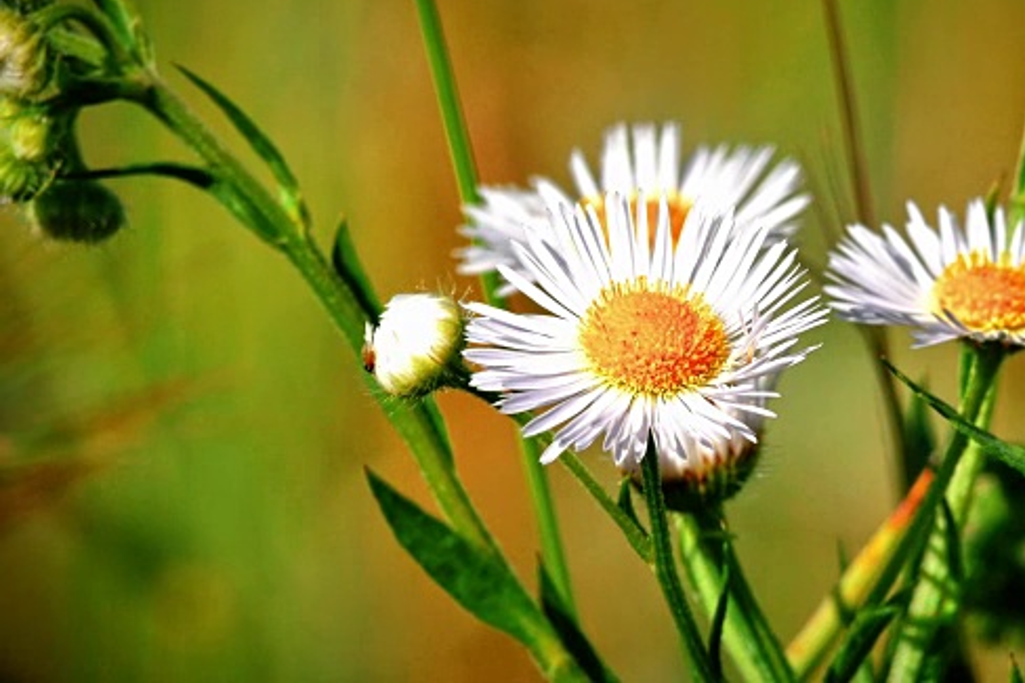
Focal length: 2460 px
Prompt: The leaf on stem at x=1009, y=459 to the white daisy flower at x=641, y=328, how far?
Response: 0.020m

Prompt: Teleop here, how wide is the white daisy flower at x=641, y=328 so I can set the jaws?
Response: 0.018m

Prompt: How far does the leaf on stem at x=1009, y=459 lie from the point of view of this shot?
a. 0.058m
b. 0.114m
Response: b

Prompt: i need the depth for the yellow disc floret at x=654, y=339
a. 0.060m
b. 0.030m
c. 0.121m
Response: c

